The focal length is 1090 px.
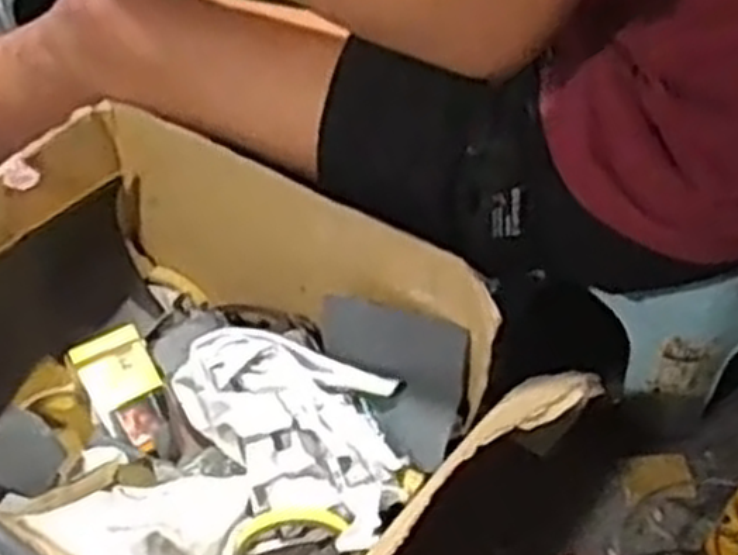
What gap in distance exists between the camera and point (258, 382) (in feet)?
2.645

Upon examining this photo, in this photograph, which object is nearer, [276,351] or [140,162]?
[276,351]

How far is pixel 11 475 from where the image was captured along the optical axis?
85.0cm

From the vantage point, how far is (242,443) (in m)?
0.771

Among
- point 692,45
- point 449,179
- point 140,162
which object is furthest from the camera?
point 140,162

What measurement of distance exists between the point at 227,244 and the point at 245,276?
0.031 meters

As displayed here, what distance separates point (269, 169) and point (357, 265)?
95 millimetres

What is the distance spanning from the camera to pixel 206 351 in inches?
32.13

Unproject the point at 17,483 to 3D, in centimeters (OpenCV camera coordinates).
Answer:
(-27.3, 16.1, 85.0)

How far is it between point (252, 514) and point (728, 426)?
49.2 cm

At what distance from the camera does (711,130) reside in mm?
733

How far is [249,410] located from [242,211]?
0.172 meters

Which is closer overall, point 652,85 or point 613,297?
point 652,85

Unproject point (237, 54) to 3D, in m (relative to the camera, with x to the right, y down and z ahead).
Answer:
(-0.096, -0.162, 0.826)

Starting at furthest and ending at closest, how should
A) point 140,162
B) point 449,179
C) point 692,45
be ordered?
point 140,162
point 449,179
point 692,45

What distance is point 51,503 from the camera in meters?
0.808

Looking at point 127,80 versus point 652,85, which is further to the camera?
point 127,80

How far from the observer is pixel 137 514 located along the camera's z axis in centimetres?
74.2

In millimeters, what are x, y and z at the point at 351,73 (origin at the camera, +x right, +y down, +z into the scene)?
(-12, -145, 804)

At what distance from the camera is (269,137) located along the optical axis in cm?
83.2

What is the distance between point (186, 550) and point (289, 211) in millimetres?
264

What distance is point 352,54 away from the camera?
799 millimetres

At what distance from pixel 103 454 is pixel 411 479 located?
0.812 ft
